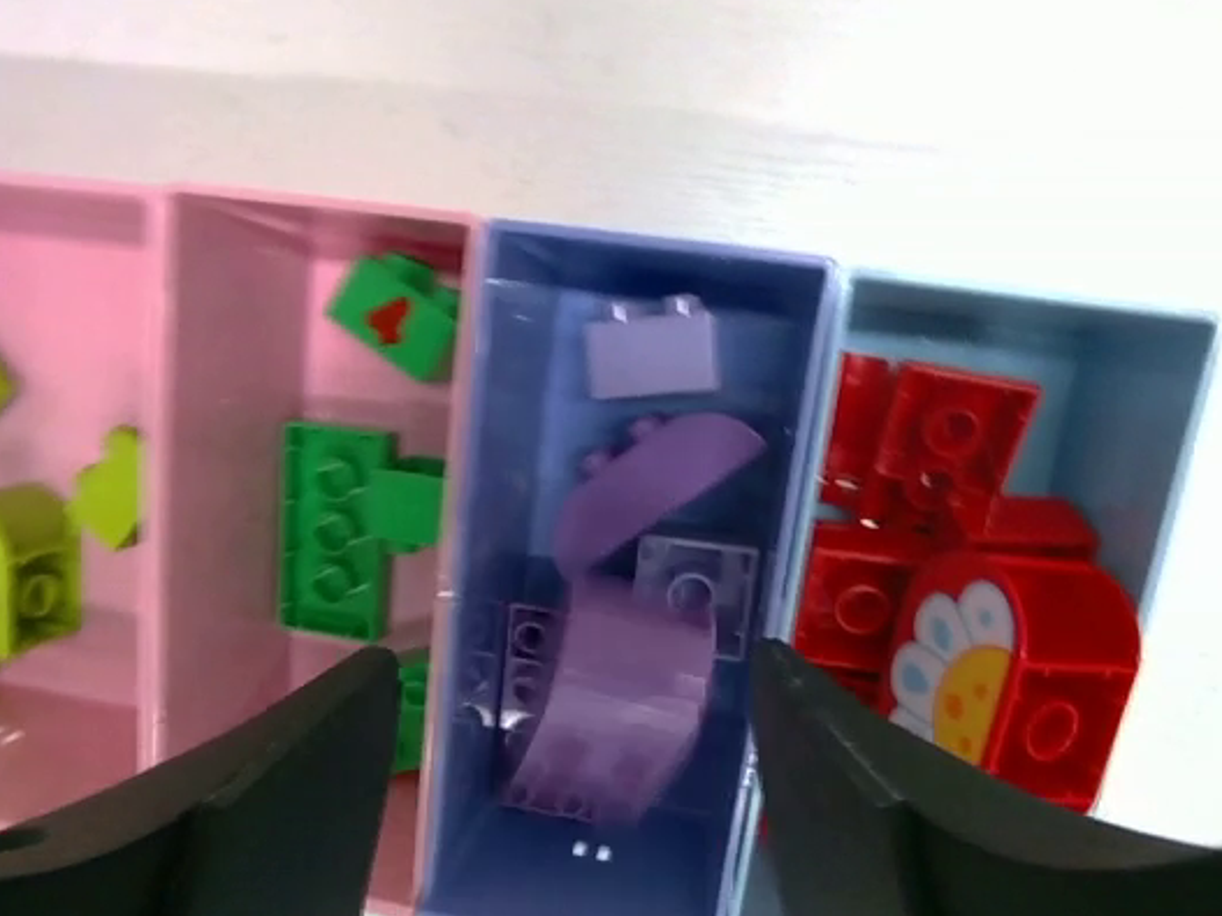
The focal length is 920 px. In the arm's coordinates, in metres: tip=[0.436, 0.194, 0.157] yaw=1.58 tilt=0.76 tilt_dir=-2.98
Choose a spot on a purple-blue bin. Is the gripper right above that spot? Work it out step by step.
Purple-blue bin: pixel (550, 861)
Spot straight below the gripper: (641, 569)
Gap right in the picture: about -0.024 m
Gap up in the picture: about -0.078 m
Picture right, in the arm's axes = (cos(yaw), sin(yaw)) = (cos(1.58), sin(1.58)) = (-0.009, 1.000)
Picture up, in the arm's axes = (-sin(yaw), cos(yaw)) = (-1.000, -0.009)
Move = gap right * picture right + gap up * picture up = -0.024 * (-0.009, 1.000) + (-0.078) * (-1.000, -0.009) = (0.078, -0.023) m
New position = tip + move = (0.436, 0.194) + (0.078, -0.023) = (0.514, 0.171) m
Length of the move = sqrt(0.078^2 + (-0.023)^2) = 0.081 m
Lined up (within 0.02 m)? 0.081 >= 0.02, so no
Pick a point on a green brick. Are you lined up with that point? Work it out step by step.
Green brick: pixel (393, 304)
Spot straight below the gripper: (641, 569)
Gap right in the picture: about -0.061 m
Gap up in the picture: about 0.071 m
Picture right, in the arm's axes = (cos(yaw), sin(yaw)) = (cos(1.58), sin(1.58)) = (-0.009, 1.000)
Picture up, in the arm's axes = (-sin(yaw), cos(yaw)) = (-1.000, -0.009)
Move = gap right * picture right + gap up * picture up = -0.061 * (-0.009, 1.000) + 0.071 * (-1.000, -0.009) = (-0.070, -0.062) m
New position = tip + move = (0.436, 0.194) + (-0.070, -0.062) = (0.366, 0.132) m
Length of the move = sqrt((-0.070)^2 + (-0.062)^2) = 0.094 m
Lined up (within 0.02 m)? 0.094 >= 0.02, so no
